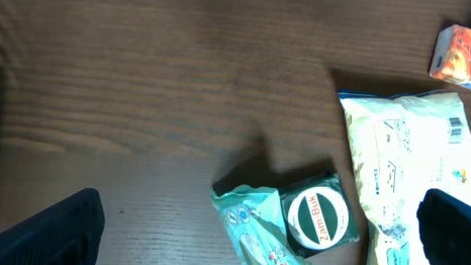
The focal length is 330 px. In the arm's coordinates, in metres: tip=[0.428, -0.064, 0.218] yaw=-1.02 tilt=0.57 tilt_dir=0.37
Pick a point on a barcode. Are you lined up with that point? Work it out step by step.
Barcode: pixel (454, 121)
Spot straight below the gripper: (229, 152)
Error right in the image ≈ 0.199 m
Error up in the image ≈ 0.030 m
Image right, in the arm's axes = (cos(yaw), sin(yaw)) = (cos(-1.02), sin(-1.02)) = (0.523, -0.852)
Image up, in the arm's axes = (-sin(yaw), cos(yaw)) = (0.852, 0.523)
Move = error right × image right + error up × image up = 0.199 × (0.523, -0.852) + 0.030 × (0.852, 0.523) = (0.130, -0.154) m
Target = tip + move = (0.428, -0.064) + (0.130, -0.154) = (0.558, -0.218) m
Distance to move = √(0.130² + (-0.154)²) = 0.202 m
Lined up (within 0.02 m)? 0.202 ≥ 0.02, so no
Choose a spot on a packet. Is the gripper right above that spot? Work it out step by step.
Packet: pixel (409, 134)
Spot straight below the gripper: (229, 152)
Error right in the image ≈ 0.149 m
Error up in the image ≈ 0.020 m
Image right, in the arm's axes = (cos(yaw), sin(yaw)) = (cos(-1.02), sin(-1.02)) = (0.523, -0.852)
Image up, in the arm's axes = (-sin(yaw), cos(yaw)) = (0.852, 0.523)
Move = error right × image right + error up × image up = 0.149 × (0.523, -0.852) + 0.020 × (0.852, 0.523) = (0.095, -0.116) m
Target = tip + move = (0.428, -0.064) + (0.095, -0.116) = (0.523, -0.180) m
Distance to move = √(0.095² + (-0.116)²) = 0.150 m
Lined up (within 0.02 m)? 0.150 ≥ 0.02, so no
